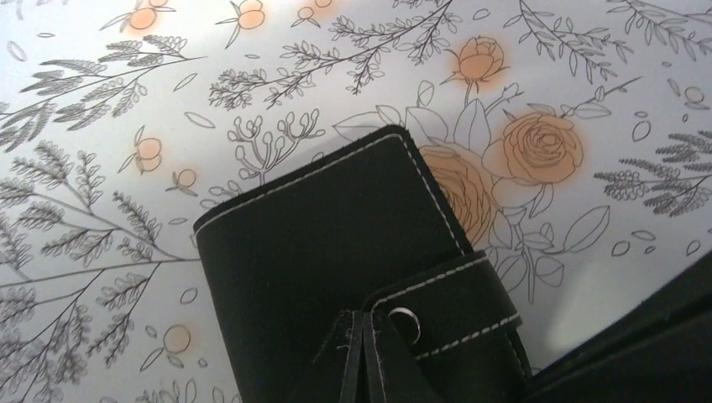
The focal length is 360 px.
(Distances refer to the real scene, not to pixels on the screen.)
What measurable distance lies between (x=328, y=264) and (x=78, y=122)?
0.390 feet

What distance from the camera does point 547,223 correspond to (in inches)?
4.63

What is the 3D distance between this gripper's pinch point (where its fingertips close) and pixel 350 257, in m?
0.020

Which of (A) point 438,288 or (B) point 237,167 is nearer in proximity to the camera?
(A) point 438,288

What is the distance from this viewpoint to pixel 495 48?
13.5 cm

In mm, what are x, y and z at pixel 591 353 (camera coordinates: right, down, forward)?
(54, 35, 83)

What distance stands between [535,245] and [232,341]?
0.097 metres

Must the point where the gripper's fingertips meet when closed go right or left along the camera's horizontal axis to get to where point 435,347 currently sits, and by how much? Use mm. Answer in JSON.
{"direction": "right", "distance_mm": 18}

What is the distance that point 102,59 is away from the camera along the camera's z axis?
0.148 m

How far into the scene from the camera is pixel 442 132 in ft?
0.421

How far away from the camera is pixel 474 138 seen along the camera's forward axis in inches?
4.99

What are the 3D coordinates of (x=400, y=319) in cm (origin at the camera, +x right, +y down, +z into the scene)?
(1.1, 3.1, 9.4)

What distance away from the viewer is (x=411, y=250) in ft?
0.334

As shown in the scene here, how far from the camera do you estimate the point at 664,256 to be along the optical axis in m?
0.112

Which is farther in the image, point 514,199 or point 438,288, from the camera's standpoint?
point 514,199

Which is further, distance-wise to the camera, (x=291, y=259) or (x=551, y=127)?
(x=551, y=127)

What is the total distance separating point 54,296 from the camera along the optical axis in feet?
0.407

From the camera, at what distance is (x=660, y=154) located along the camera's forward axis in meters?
0.120

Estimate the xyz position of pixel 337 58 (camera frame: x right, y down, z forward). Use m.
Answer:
(-0.008, -0.055, 0.139)

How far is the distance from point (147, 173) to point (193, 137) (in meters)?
0.021

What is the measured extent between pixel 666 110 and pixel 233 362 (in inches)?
6.42

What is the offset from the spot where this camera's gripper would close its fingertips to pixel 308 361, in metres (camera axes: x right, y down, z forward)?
(-0.015, 0.009, 0.002)

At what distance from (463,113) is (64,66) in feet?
0.532

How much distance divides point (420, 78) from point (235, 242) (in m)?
0.087

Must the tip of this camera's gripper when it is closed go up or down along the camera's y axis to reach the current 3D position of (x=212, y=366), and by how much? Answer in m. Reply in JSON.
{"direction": "down", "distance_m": 0.018}
